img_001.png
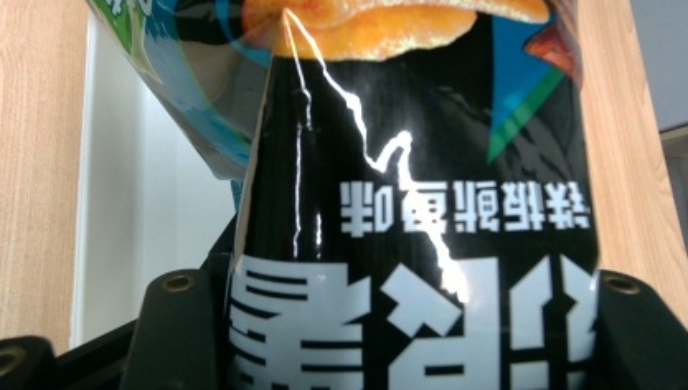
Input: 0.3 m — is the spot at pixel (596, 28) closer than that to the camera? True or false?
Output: false
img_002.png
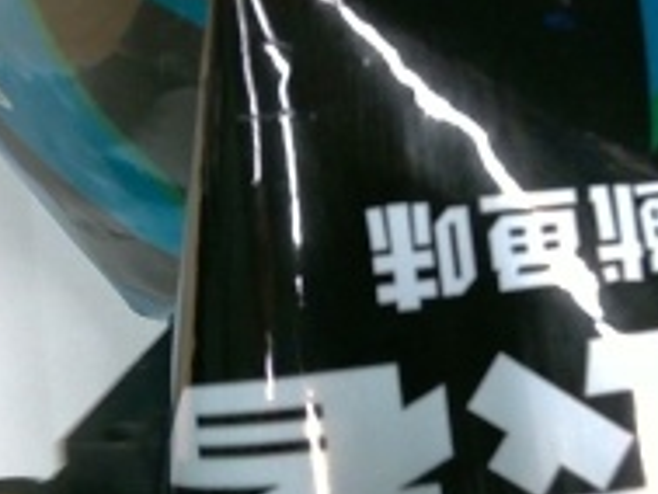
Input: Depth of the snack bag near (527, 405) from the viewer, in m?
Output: 0.059 m
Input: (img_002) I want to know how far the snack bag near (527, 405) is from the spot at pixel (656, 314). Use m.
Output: 0.013 m
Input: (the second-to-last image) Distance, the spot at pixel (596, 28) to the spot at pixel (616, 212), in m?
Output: 0.193 m
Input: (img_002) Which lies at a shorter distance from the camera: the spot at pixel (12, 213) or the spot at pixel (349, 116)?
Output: the spot at pixel (349, 116)
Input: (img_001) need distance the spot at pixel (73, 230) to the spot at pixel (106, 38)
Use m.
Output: 0.097 m
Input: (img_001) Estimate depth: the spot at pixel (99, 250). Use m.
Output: 0.167 m
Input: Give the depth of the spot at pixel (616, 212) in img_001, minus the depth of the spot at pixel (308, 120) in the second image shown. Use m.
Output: 0.265 m
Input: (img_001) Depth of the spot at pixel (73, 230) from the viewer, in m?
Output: 0.177 m
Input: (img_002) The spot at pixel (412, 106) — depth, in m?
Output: 0.064 m
